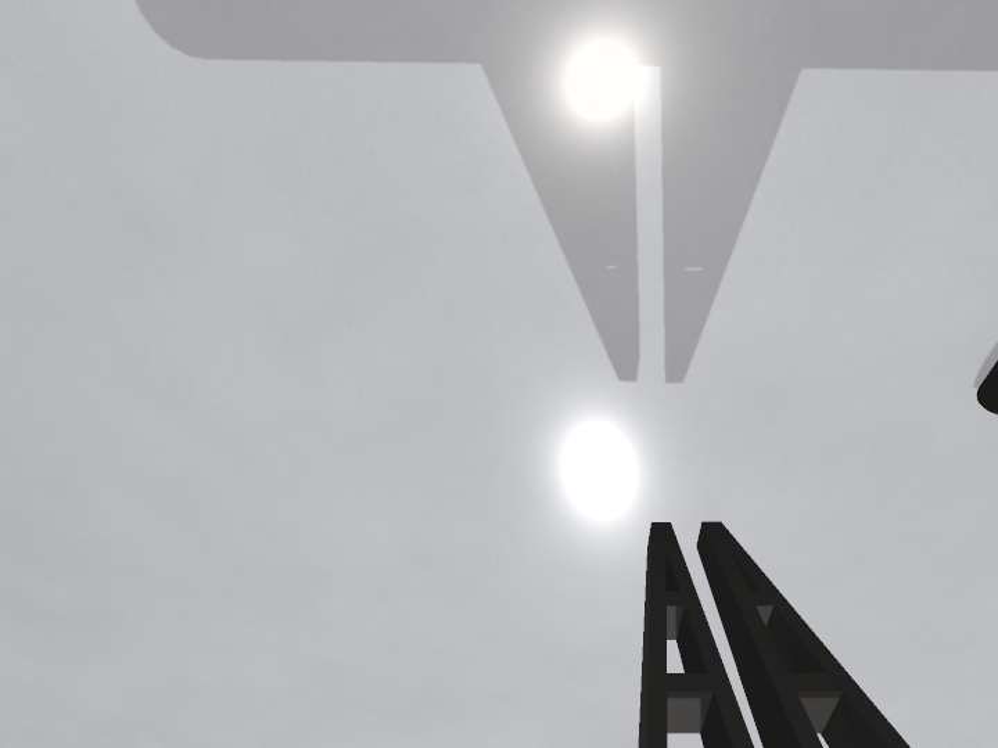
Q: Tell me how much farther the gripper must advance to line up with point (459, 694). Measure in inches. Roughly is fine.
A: Close to 1 in.
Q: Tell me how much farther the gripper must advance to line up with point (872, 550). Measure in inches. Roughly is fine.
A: Close to 1 in.
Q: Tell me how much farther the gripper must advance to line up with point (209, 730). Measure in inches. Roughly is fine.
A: Close to 1 in.
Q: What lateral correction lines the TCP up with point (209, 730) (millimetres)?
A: 134 mm to the left, roughly.
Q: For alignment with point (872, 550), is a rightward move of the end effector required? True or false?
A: True.
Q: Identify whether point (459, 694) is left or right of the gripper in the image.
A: Left, that's it.
